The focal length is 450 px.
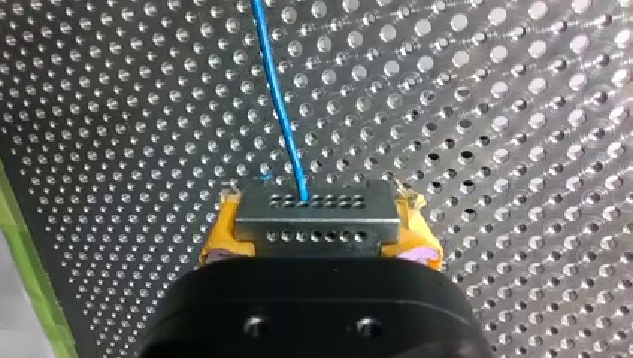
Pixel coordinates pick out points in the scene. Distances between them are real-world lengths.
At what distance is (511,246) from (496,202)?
1.34 inches

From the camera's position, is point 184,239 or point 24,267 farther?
point 24,267

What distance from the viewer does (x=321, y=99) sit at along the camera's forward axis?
29.6 centimetres

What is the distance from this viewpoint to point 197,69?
0.32 metres

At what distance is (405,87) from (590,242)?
0.491 feet

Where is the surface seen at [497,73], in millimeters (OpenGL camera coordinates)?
(104, 63, -255)

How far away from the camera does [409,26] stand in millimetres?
260

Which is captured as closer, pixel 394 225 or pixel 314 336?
pixel 314 336

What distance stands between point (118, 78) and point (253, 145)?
0.383ft

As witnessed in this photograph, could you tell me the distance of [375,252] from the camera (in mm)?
117

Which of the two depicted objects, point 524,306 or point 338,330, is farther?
point 524,306

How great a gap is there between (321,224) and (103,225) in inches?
14.10

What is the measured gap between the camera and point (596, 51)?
0.774 feet

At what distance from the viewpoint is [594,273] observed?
0.28 m

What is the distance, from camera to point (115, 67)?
1.107ft

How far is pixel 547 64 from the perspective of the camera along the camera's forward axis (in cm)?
24.6

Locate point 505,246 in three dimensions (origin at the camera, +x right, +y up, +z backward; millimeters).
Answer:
(126, -42, -297)

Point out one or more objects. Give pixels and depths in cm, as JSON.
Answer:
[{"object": "perforated tabletop", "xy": [485, 112], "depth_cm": 26.6}]
